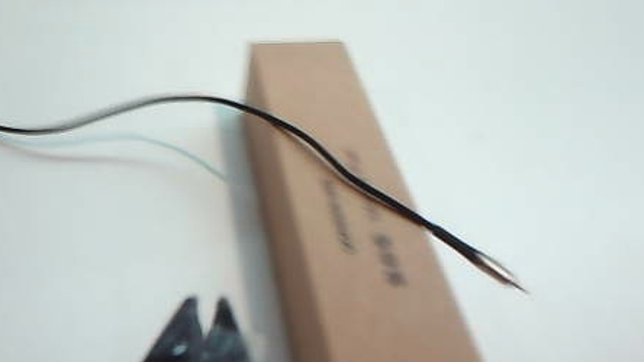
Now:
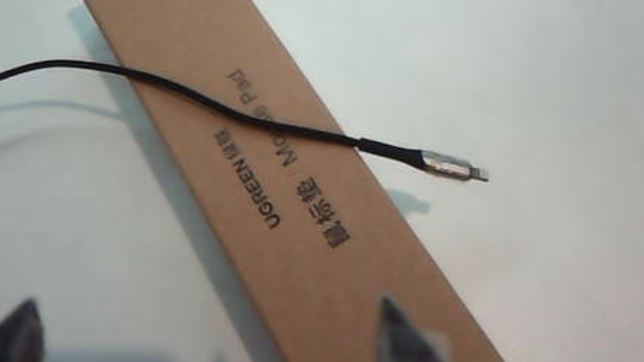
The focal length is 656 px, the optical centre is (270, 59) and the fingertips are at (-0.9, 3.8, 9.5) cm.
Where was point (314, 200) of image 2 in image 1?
[385, 250]
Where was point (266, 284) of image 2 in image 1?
[329, 287]
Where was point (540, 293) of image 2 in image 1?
out of view
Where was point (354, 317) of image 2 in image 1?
[392, 336]
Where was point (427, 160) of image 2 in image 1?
[479, 256]
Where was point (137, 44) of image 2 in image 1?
[285, 107]
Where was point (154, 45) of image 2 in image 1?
[297, 112]
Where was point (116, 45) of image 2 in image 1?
[271, 103]
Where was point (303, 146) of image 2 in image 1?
[388, 214]
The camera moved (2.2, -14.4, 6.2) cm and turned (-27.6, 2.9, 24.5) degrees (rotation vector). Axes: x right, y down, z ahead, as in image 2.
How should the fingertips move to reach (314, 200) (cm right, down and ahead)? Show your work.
In image 1: (385, 250)
Lens distortion: small
Without the rotation = (385, 250) rotated by (27.6, -2.9, -24.5) degrees = (351, -121)
Disparity in y = -121 - 200 = -321 px
Pixels from centre = -121 - 59 = -180 px
Depth = (focal length × move down - pixels from centre × move ahead) / disparity = (656 × (-14.4) - (-180) × 6.2) / (-321) = (-9446.4 - (-1116)) / (-321) = -8330.4 / (-321) = 26.0 cm
Right of the camera = (x - centre x) × depth / focal length = (314 - 270) × 26.0 / 656 = 1.7 cm
Down from the camera = (y - centre y) × depth / focal length = (200 - 59) × 26.0 / 656 = 5.6 cm
From the fingertips = (right, down, depth) - fingertips = (1.7, 5.6, 26.0) - (-0.9, 3.8, 9.5) = (2.6, 1.8, 16.5) cm
Between the fingers? no
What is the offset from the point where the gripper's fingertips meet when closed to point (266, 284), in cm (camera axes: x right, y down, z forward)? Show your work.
In image 1: (329, 287)
Lens distortion: small
Without the rotation = (329, 287) rotated by (27.6, -2.9, -24.5) degrees = (314, -65)
Disparity in y = -65 - 284 = -349 px
Pixels from centre = -65 - 59 = -124 px
Depth = (focal length × move down - pixels from centre × move ahead) / disparity = (656 × (-14.4) - (-124) × 6.2) / (-349) = (-9446.4 - (-768.8)) / (-349) = -8677.6 / (-349) = 24.9 cm
Right of the camera = (x - centre x) × depth / focal length = (266 - 270) × 24.9 / 656 = -0.2 cm
Down from the camera = (y - centre y) × depth / focal length = (284 - 59) × 24.9 / 656 = 8.5 cm
From the fingertips = (right, down, depth) - fingertips = (-0.2, 8.5, 24.9) - (-0.9, 3.8, 9.5) = (0.7, 4.7, 15.4) cm
Between the fingers? no
